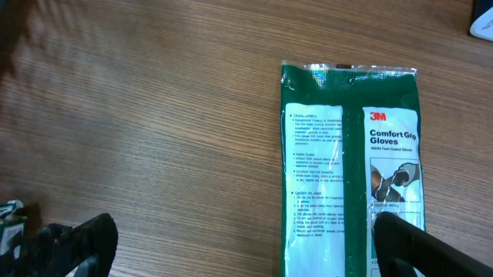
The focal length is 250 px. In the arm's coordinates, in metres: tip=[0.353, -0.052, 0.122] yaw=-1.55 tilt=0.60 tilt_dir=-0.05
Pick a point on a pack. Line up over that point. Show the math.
Pack: at (351, 116)
Going straight down, the gripper lands at: (238, 197)
Error right in the picture ≈ 0.105 m
Error up in the picture ≈ 0.075 m
Picture right, in the arm's axes = (cos(yaw), sin(yaw)) = (cos(-1.55), sin(-1.55)) = (0.021, -1.000)
Picture up, in the arm's axes = (-sin(yaw), cos(yaw)) = (1.000, 0.021)
Move = error right * picture right + error up * picture up = 0.105 * (0.021, -1.000) + 0.075 * (1.000, 0.021) = (0.077, -0.103) m
New position = tip + move = (0.353, -0.052) + (0.077, -0.103) = (0.430, -0.155) m
Length of the move = sqrt(0.077^2 + (-0.103)^2) = 0.129 m
Lined up already (within 0.02 m)? 0.129 >= 0.02, so no
